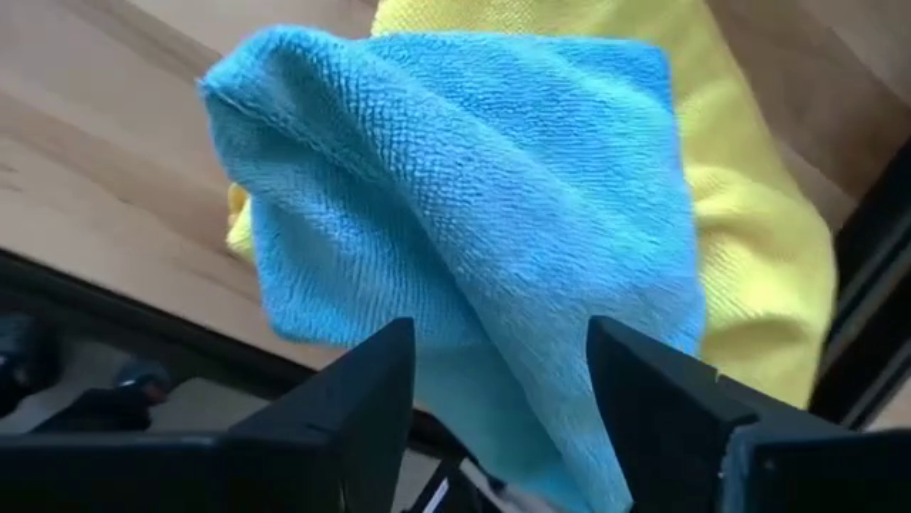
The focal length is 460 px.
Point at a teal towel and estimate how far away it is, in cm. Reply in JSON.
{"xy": [453, 161], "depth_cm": 11.9}
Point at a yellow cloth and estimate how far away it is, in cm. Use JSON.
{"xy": [766, 262], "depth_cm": 17.1}
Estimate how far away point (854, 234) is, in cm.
21.8
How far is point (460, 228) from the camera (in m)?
0.122
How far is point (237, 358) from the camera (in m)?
0.190
